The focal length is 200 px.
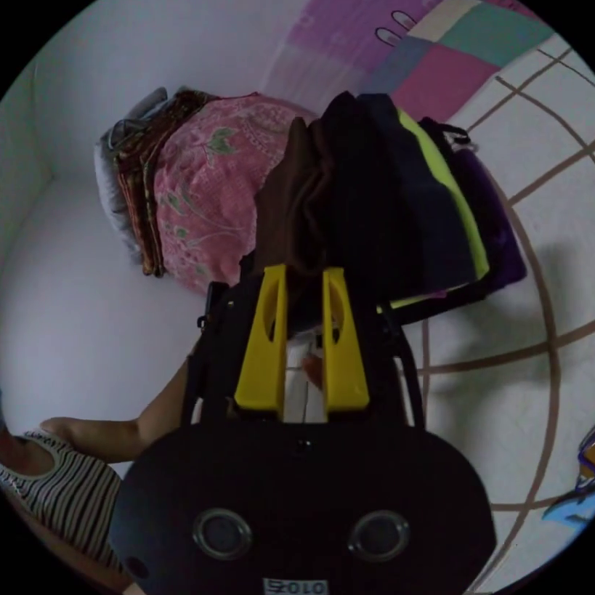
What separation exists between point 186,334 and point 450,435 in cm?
203.8

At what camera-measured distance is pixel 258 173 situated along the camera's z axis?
874mm

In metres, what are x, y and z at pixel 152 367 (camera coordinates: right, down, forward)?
(-1.353, 0.647, 1.559)

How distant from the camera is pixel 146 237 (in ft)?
3.958

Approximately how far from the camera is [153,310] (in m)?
1.713

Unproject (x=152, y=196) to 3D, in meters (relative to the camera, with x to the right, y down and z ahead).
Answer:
(-0.835, -0.569, 0.913)

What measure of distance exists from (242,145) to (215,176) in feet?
0.724

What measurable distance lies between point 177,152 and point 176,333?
1535 millimetres

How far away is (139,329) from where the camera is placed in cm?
160.5

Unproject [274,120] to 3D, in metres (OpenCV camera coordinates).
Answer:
(-0.154, -1.092, 0.985)

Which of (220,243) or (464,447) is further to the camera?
(220,243)

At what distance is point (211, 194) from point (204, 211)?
4.50 inches

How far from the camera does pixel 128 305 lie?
1.616m

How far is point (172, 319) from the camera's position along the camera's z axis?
1.769 meters

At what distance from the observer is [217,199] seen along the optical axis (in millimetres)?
930

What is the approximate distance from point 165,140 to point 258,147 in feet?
1.778

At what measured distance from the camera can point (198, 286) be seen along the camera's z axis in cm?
177.1

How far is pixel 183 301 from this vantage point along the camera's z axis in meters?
1.854

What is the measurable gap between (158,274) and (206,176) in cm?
134.2

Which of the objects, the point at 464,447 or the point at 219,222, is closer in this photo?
the point at 464,447
